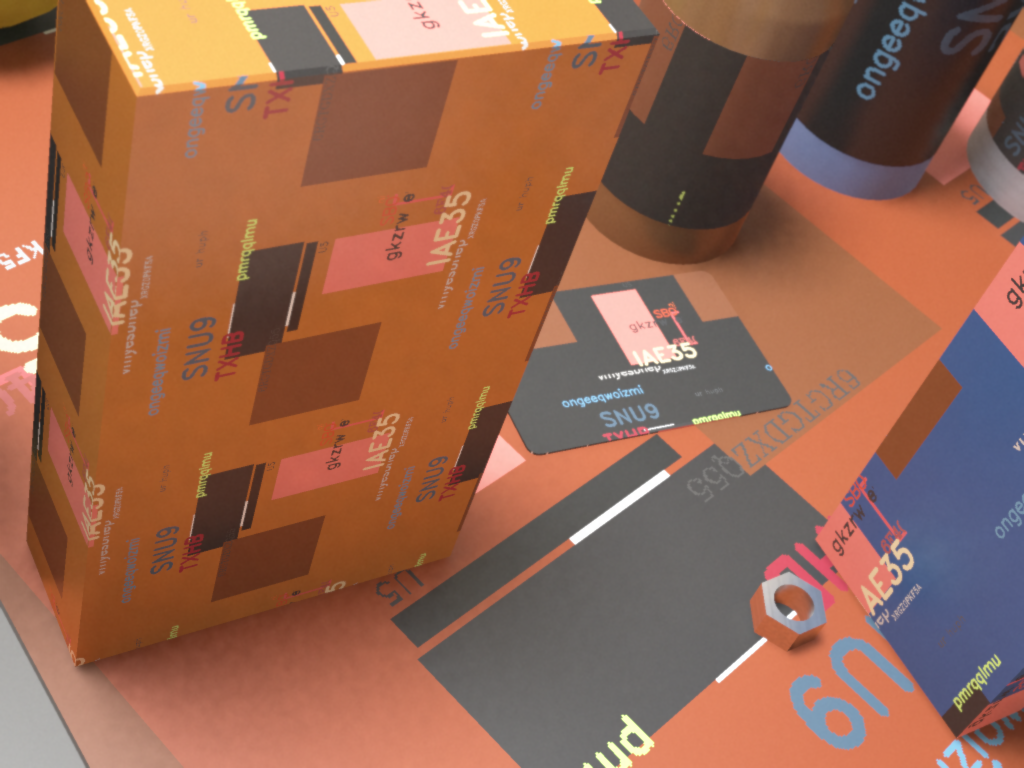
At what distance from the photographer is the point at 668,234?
18.46 inches

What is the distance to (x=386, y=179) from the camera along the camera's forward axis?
0.266 m

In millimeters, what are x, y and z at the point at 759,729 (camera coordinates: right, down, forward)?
(59, 82, 376)

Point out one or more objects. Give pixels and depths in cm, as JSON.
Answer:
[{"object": "nut", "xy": [793, 598], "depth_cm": 40.0}, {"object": "card", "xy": [639, 364], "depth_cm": 44.5}]

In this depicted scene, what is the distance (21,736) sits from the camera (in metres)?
0.244

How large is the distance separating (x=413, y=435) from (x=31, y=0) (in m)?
0.196

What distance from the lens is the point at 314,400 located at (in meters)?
0.306

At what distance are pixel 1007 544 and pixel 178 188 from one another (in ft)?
0.697

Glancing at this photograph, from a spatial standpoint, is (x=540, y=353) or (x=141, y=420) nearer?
(x=141, y=420)

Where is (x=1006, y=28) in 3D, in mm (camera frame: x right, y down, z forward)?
(152, -109, 484)

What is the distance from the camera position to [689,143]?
444mm

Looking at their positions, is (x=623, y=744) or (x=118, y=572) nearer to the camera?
(x=118, y=572)

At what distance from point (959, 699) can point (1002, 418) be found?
7.6 centimetres

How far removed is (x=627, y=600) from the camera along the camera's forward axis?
391 mm

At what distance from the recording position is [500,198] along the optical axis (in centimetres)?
28.5

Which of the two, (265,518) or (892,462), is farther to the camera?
(892,462)

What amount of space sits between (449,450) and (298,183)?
4.05 inches

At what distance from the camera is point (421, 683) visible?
360mm
